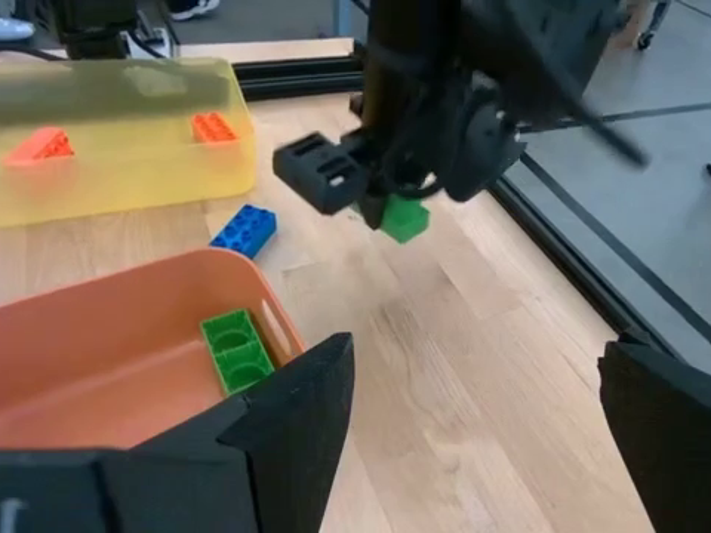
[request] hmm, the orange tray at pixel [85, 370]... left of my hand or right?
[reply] left
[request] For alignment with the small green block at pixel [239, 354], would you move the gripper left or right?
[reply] left
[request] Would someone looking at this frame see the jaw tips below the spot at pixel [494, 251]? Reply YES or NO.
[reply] YES
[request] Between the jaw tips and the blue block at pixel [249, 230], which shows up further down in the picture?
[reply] the jaw tips
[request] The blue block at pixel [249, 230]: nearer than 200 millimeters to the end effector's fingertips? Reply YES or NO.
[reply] NO
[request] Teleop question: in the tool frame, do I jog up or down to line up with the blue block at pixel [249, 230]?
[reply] down
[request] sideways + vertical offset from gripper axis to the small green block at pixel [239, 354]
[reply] left by 133 millimeters; down by 106 millimeters
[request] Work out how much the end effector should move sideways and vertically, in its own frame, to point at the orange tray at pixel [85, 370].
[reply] left by 233 millimeters; down by 116 millimeters
